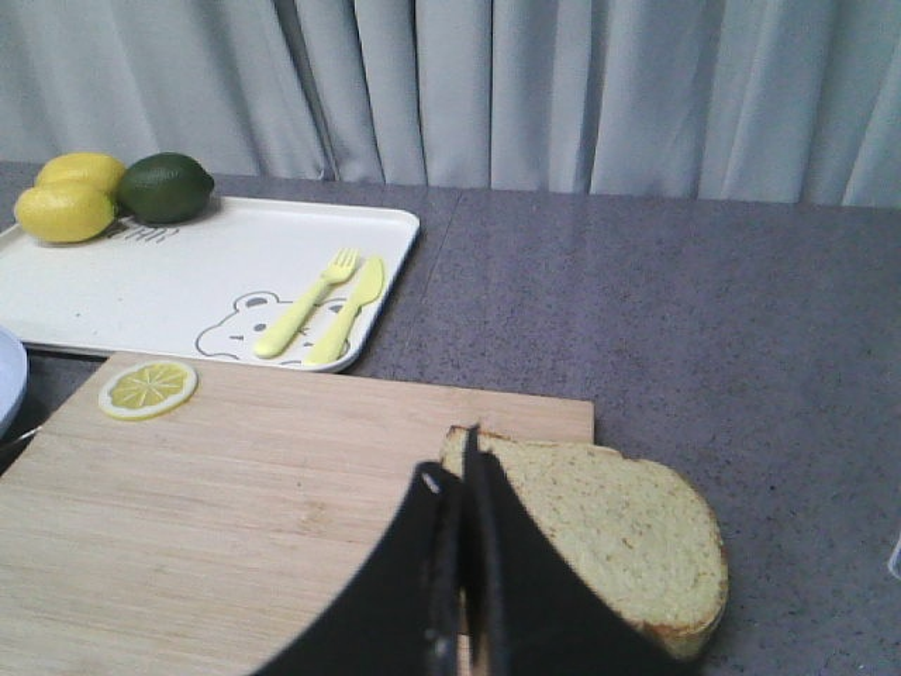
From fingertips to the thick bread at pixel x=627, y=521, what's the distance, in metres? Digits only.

0.249

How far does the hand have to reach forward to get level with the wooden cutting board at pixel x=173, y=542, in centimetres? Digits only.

19.3

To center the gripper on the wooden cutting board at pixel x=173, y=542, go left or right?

left

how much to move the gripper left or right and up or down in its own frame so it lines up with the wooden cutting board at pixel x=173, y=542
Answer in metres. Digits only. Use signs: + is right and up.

(-0.142, -0.158)

